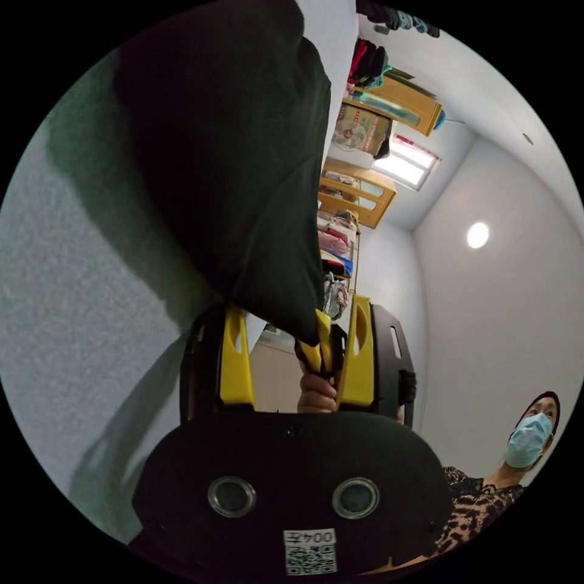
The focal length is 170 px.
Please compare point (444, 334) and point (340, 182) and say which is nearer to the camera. Point (444, 334)
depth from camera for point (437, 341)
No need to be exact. Approximately 2.1 m
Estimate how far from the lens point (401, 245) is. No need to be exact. Approximately 3.2 m
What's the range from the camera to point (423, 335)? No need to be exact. Approximately 2.3 m
